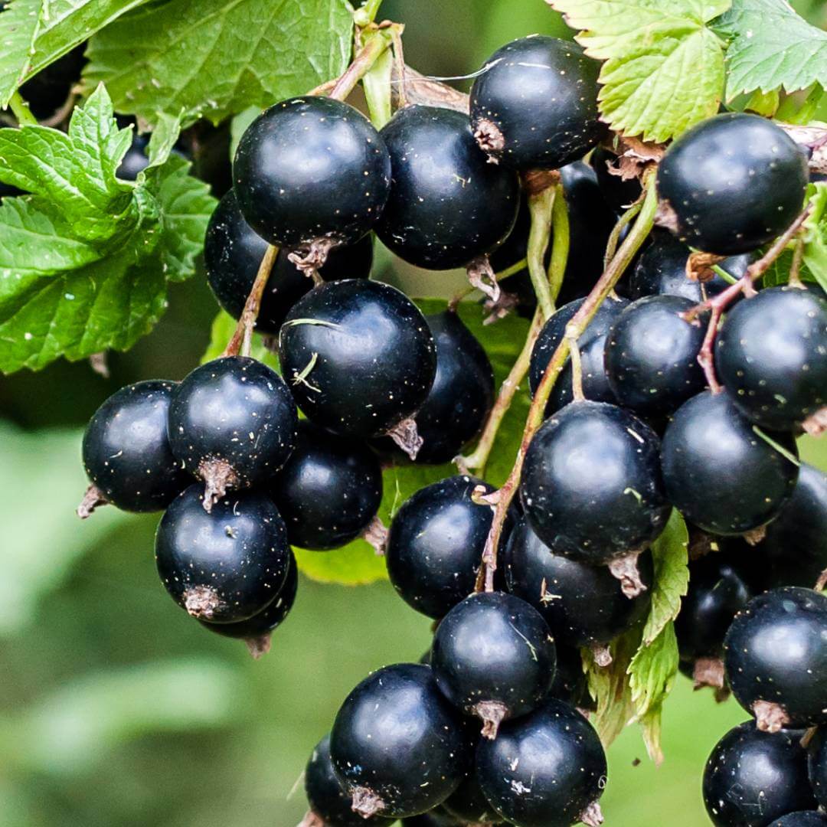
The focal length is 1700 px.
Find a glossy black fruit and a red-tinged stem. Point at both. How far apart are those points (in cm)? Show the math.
Glossy black fruit: pixel (283, 279), depth ≈ 13.7 cm
Red-tinged stem: pixel (556, 372), depth ≈ 12.4 cm
Offset across the image ≈ 2.2 cm
Depth offset = 13.7 - 12.4 = 1.3 cm
Total distance = sqrt(offset across the image^2 + depth offset^2) = sqrt(2.2^2 + 1.3^2) = 2.6 cm
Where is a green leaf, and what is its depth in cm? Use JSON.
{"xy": [668, 576], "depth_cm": 12.6}
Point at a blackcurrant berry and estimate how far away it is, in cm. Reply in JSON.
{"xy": [595, 486], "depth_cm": 11.4}
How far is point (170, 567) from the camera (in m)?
0.13
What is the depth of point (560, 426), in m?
0.12
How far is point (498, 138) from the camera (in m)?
0.13
